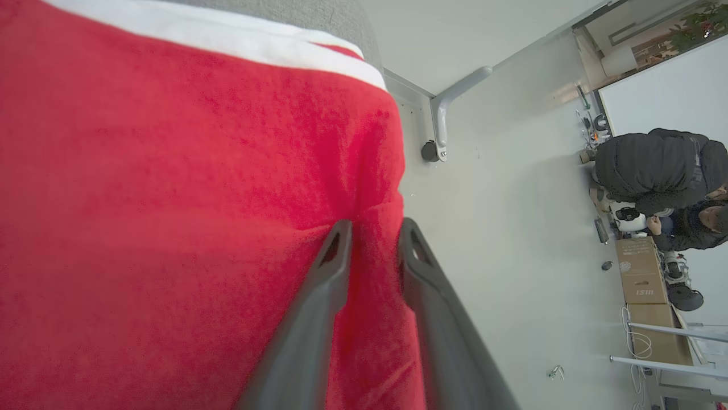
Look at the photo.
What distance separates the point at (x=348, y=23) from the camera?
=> 226 mm
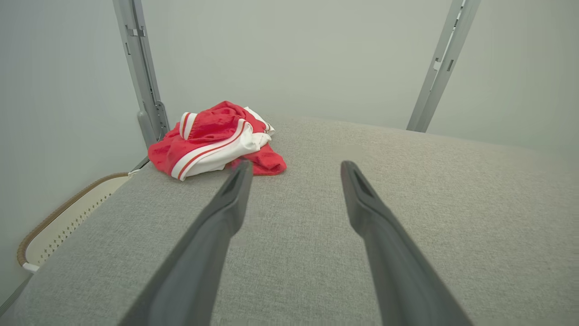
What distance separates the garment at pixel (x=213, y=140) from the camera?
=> 303 mm
